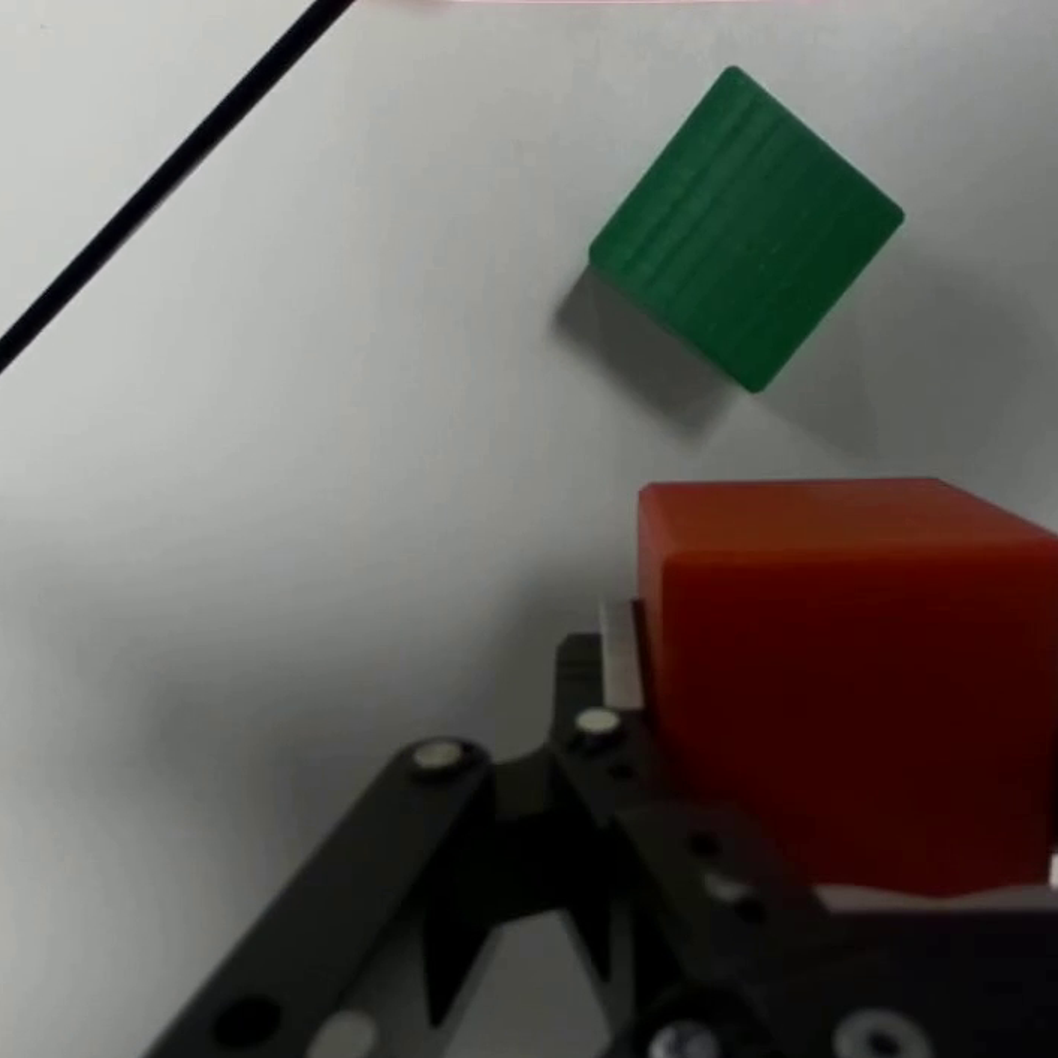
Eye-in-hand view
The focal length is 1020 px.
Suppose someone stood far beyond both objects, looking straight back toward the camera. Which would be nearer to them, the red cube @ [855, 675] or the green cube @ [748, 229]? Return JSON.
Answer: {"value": "the green cube"}
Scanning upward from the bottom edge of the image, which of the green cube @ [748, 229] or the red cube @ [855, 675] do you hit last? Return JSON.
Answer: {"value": "the green cube"}
